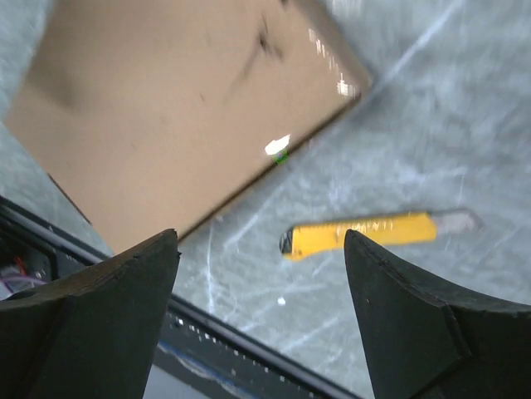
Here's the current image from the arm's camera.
Input: Which vertical direction in the image is the box located at (152, 104) from the yellow utility knife located at (304, 240)? Answer up or down.
Output: up
Input: When the box located at (152, 104) is moved to the yellow utility knife located at (304, 240), does it go right or left in the photo?
Output: right
Input: If the gripper were moved 200 mm forward, would its fingertips pass beyond the box located at (152, 104)?
Output: yes
